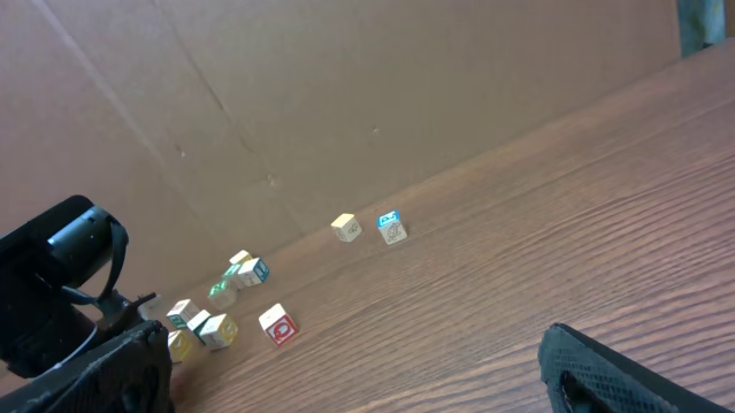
the surface at (67, 315) depth (cm) ... 31.6
the surface at (362, 349) compared to the surface at (166, 140), nearer ... surface at (362, 349)
the surface at (583, 316) depth value (cm) ... 28.3
the surface at (707, 282) distance from viewpoint (cm) ... 26.2
estimated depth of the surface at (441, 272) (cm) ... 40.7
